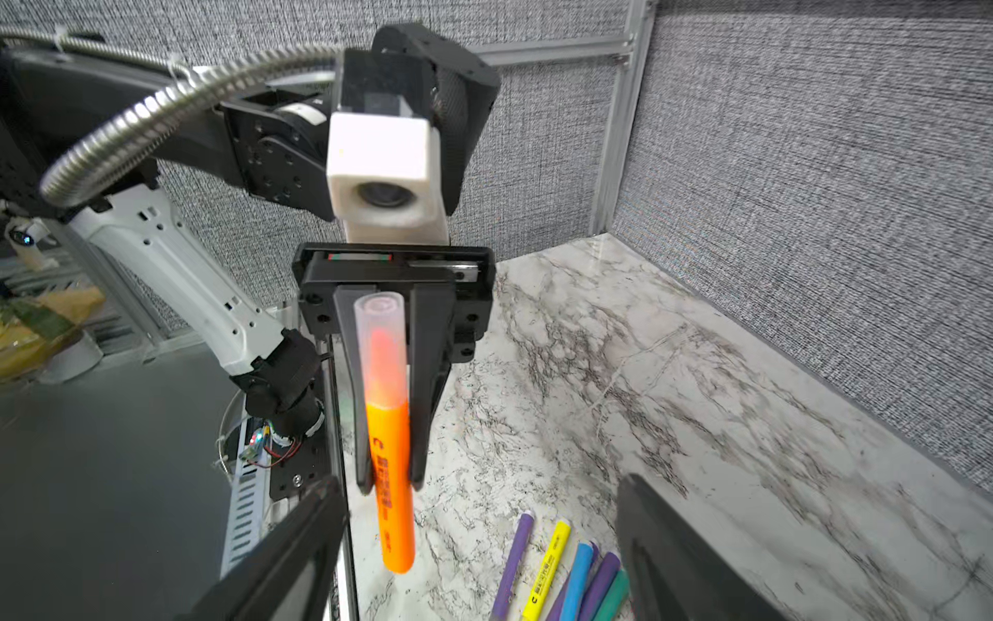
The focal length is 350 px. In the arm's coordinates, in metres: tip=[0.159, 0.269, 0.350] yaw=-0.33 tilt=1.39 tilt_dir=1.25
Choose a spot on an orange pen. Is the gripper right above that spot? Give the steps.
Orange pen: at (392, 457)
Going straight down, the gripper lands: below the picture
Error right in the picture ≈ -0.035 m
Error up in the picture ≈ 0.025 m
Picture right, in the arm's axes = (cos(yaw), sin(yaw)) = (cos(-0.33), sin(-0.33)) = (0.946, -0.324)
Picture up, in the arm's axes = (-sin(yaw), cos(yaw)) = (0.324, 0.946)
Move = error right * picture right + error up * picture up = -0.035 * (0.946, -0.324) + 0.025 * (0.324, 0.946) = (-0.025, 0.035) m
Target = tip + move = (0.159, 0.269) + (-0.025, 0.035) = (0.134, 0.304) m
Distance to move = sqrt((-0.025)^2 + 0.035^2) = 0.043 m
Lined up (within 0.02 m)? 0.043 >= 0.02, so no
